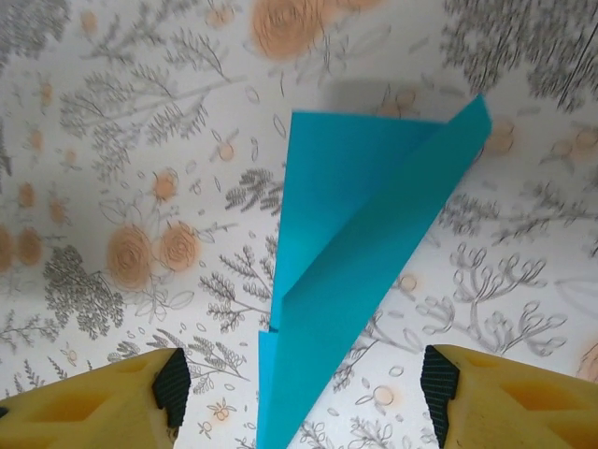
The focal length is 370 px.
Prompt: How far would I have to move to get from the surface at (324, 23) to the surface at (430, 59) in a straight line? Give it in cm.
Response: 5.6

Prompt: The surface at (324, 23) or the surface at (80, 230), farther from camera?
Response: surface at (80, 230)

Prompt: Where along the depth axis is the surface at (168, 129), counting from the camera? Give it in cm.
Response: 22.0

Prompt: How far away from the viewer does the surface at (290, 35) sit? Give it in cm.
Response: 18.7

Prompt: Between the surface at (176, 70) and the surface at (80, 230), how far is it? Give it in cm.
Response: 13.0

